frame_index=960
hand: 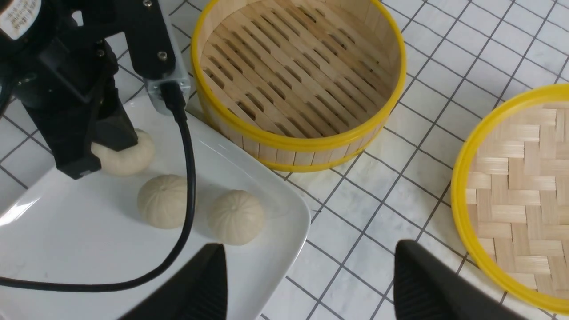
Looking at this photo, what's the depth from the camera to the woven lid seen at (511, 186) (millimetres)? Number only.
404
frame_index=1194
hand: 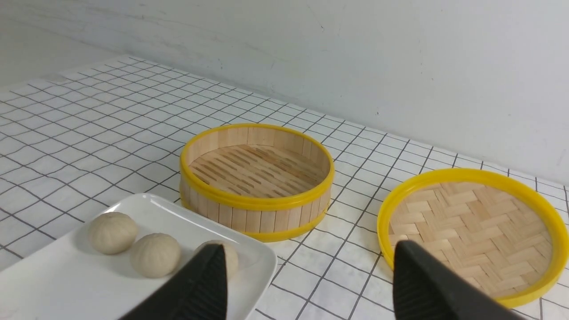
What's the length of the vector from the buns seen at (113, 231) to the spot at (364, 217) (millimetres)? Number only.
333
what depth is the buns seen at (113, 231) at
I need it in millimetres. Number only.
460
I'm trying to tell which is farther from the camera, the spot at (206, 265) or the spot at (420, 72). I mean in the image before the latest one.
spot at (420, 72)
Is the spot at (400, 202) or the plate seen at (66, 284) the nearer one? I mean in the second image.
plate seen at (66, 284)
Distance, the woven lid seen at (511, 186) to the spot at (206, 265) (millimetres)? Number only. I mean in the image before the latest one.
387
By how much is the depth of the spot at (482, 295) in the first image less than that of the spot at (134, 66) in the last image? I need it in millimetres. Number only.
936
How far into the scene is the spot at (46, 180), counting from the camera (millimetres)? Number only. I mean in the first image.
387
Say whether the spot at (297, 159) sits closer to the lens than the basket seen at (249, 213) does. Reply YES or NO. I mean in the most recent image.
NO
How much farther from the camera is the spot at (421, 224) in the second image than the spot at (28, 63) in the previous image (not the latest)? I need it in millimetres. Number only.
311
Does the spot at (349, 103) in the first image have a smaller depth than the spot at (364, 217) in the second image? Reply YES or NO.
YES
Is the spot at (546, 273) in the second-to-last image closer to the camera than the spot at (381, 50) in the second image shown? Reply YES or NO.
YES
